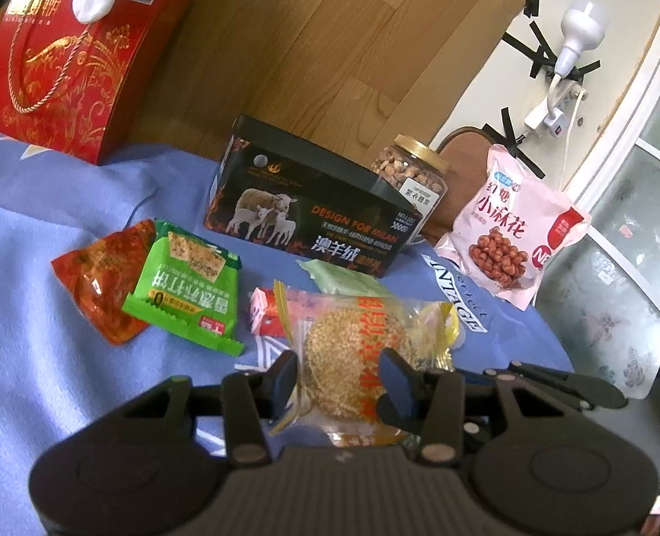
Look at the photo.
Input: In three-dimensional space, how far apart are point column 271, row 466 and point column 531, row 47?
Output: approx. 65.0 cm
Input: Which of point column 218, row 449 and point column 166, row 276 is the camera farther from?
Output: point column 166, row 276
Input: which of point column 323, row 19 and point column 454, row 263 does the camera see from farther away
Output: point column 454, row 263
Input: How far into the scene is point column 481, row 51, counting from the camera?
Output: approx. 37.7 cm
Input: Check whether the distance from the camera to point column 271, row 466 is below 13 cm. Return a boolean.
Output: true
